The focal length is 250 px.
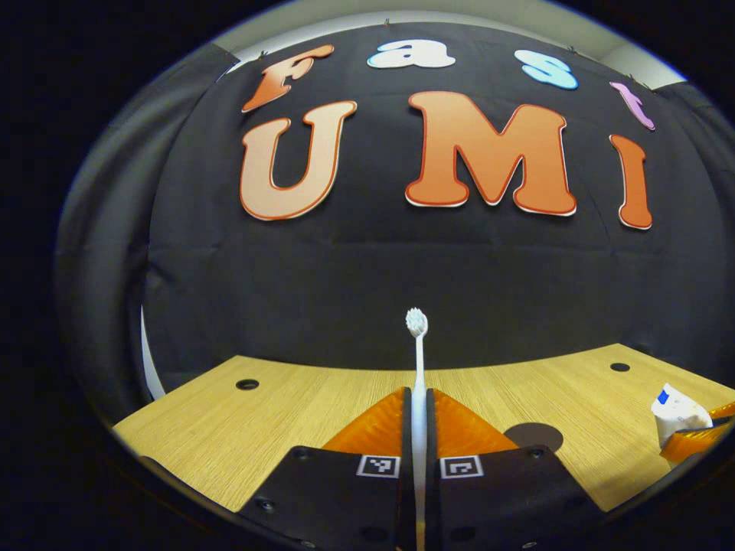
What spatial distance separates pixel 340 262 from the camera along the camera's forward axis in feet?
1.595

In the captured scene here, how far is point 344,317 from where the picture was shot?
0.503m

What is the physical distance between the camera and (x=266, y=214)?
0.493 meters

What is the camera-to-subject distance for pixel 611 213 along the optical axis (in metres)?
0.350

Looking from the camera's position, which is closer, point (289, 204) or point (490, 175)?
point (490, 175)

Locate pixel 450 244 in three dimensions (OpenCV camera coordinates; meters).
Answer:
(0.159, -0.069, 0.449)

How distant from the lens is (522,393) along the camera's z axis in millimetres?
319

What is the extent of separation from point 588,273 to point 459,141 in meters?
0.451

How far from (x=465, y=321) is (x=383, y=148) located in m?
0.440

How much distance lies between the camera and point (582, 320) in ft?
1.376

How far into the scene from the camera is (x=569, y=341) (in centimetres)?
43.4

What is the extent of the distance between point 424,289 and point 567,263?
1.112 feet

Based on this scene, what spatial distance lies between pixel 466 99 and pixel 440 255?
1.395 feet

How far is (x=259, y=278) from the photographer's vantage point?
1.711ft

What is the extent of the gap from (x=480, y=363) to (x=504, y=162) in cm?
50.2

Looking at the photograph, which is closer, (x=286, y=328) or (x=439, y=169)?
(x=439, y=169)

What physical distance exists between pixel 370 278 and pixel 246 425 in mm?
386

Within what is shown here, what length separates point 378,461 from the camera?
0.057 metres

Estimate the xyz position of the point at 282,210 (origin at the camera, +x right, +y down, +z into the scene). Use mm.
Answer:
(-185, -154, 486)

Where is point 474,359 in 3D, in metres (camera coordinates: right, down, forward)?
(0.229, 0.212, 0.473)

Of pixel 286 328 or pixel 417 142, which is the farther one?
pixel 286 328
